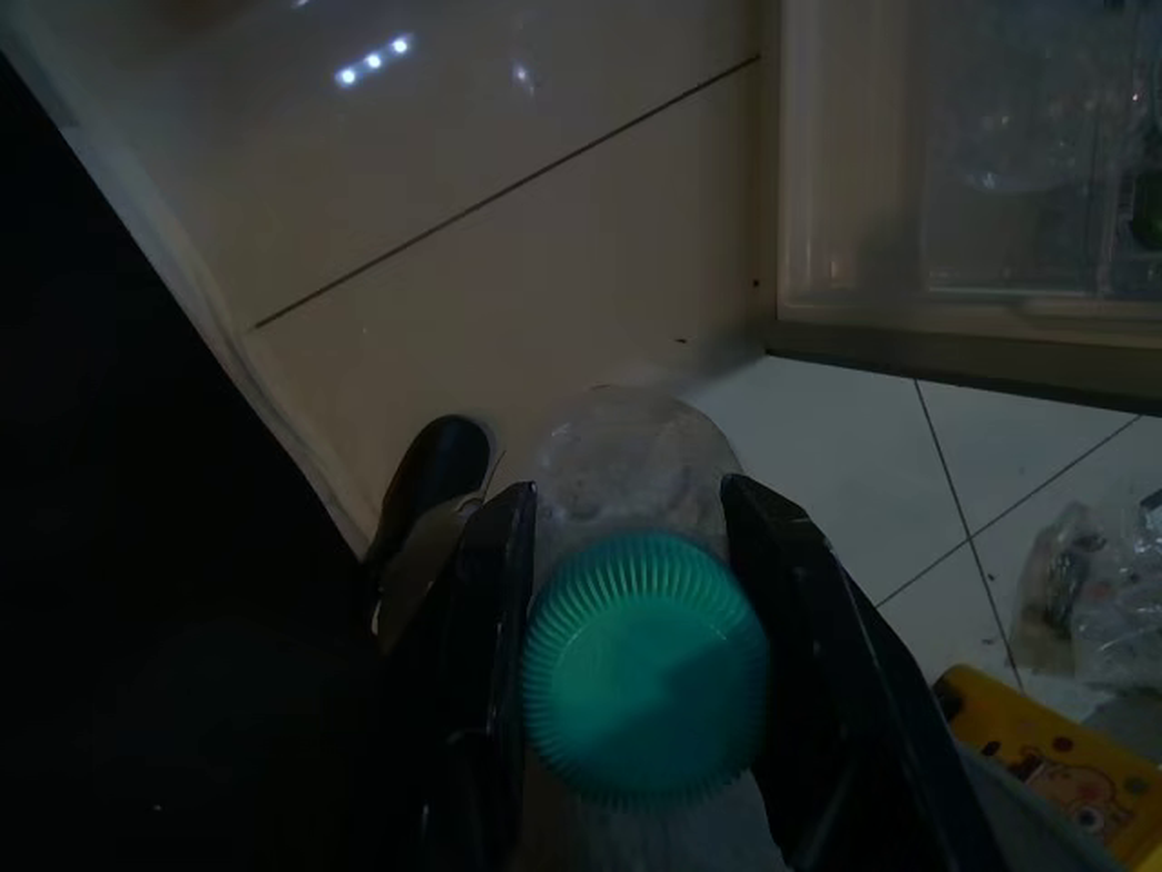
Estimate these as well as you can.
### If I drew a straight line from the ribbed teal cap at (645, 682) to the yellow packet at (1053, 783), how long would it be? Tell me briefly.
Close to 85.6 centimetres.

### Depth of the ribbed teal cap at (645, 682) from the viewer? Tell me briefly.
Approximately 7.8 centimetres.

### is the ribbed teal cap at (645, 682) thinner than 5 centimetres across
Yes.

